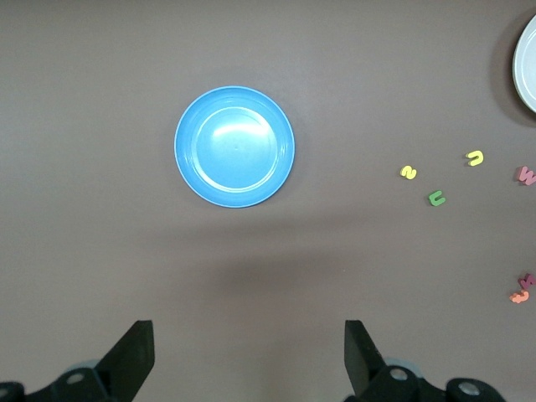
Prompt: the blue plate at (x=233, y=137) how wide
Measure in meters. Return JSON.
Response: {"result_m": 0.196}

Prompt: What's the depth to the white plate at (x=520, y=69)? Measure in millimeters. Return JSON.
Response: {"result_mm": 527}

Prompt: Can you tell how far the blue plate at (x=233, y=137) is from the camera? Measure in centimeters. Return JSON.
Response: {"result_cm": 54.9}

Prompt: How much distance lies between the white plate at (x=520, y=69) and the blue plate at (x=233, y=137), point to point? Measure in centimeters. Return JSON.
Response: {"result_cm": 48.5}

